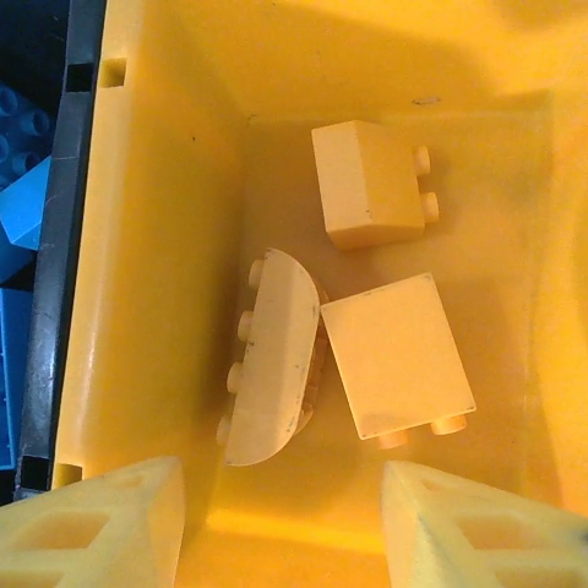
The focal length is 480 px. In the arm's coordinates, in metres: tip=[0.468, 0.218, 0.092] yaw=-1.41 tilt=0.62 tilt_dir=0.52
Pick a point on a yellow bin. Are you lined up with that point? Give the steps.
Yellow bin: pixel (151, 245)
Going straight down, the gripper lands at: (335, 435)
Error right in the image ≈ -0.034 m
Error up in the image ≈ 0.051 m
Image right, in the arm's axes = (cos(yaw), sin(yaw)) = (cos(-1.41), sin(-1.41)) = (0.160, -0.987)
Image up, in the arm's axes = (-sin(yaw), cos(yaw)) = (0.987, 0.160)
Move = error right × image right + error up × image up = -0.034 × (0.160, -0.987) + 0.051 × (0.987, 0.160) = (0.045, 0.042) m
Goal = tip + move = (0.468, 0.218) + (0.045, 0.042) = (0.513, 0.260) m
Length of the move = √(0.045² + 0.042²) = 0.062 m
Lined up (within 0.02 m)? 0.062 ≥ 0.02, so no
